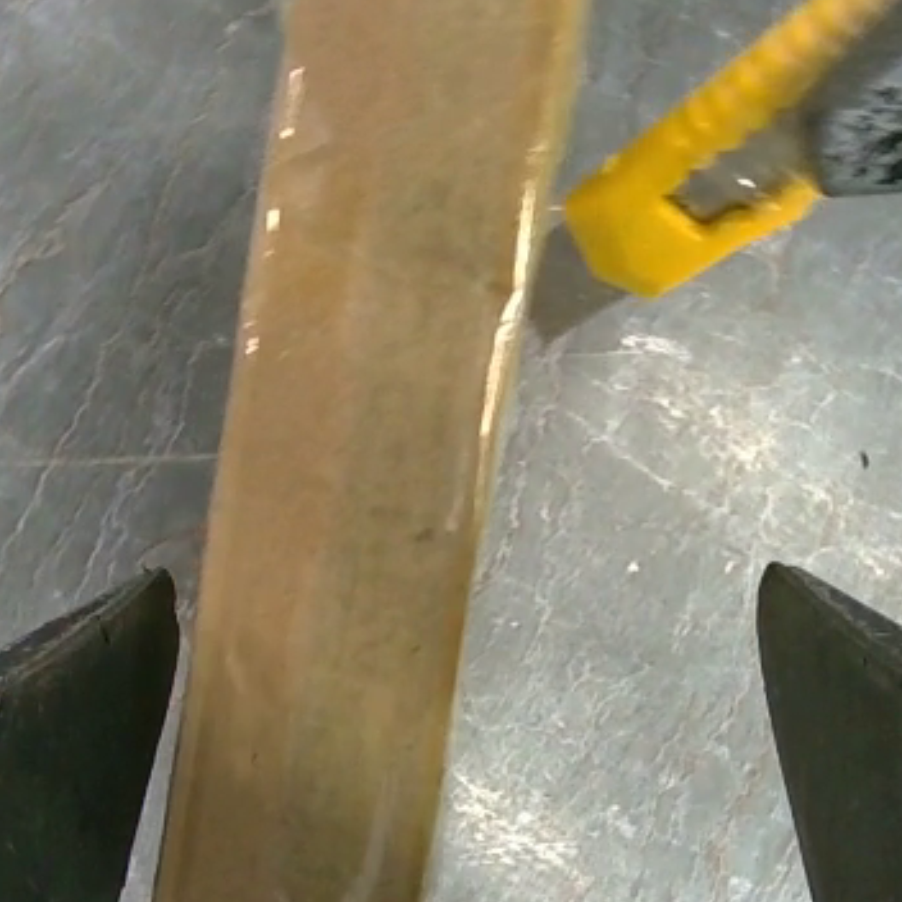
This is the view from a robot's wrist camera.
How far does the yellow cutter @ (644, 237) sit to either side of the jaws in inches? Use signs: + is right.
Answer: 1.0
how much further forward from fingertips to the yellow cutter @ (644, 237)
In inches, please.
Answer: 1.2
